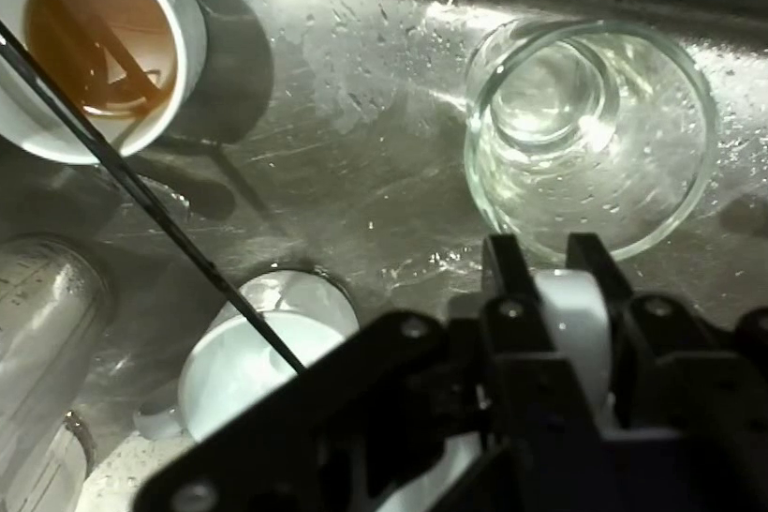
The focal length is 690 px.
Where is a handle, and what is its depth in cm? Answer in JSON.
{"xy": [155, 416], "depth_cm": 32.3}
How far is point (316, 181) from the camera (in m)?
0.36
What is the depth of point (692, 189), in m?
0.24
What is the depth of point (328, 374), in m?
0.11
